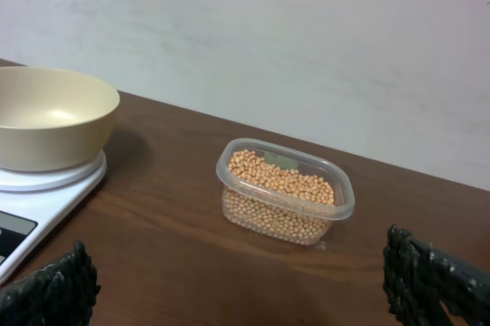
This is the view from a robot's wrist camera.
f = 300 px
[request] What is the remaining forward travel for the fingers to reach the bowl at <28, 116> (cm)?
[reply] Only counting the approach direction, the bowl at <28, 116> is forward of the fingertip plane by 29 cm.
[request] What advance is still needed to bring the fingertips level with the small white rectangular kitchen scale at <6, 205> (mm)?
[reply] Along the gripper's pointing direction, the small white rectangular kitchen scale at <6, 205> lies ahead of the fingertips by 163 mm.
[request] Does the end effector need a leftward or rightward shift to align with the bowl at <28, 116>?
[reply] Horizontally, the bowl at <28, 116> is offset from the gripper to the left.
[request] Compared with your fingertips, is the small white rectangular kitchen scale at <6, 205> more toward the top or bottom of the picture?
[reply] The small white rectangular kitchen scale at <6, 205> is nearer the top of the picture than the fingertips.
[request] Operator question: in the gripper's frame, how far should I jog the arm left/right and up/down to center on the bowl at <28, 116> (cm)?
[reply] In the end effector's frame, pointing the fingers straight at the bowl at <28, 116> calls for a shift of 26 cm to the left and 3 cm down.
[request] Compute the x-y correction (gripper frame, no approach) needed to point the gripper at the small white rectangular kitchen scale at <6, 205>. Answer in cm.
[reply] The sideways and vertical offset from the gripper's axis to the small white rectangular kitchen scale at <6, 205> is 22 cm to the left and 8 cm down.
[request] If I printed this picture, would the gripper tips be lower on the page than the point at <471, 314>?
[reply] No.
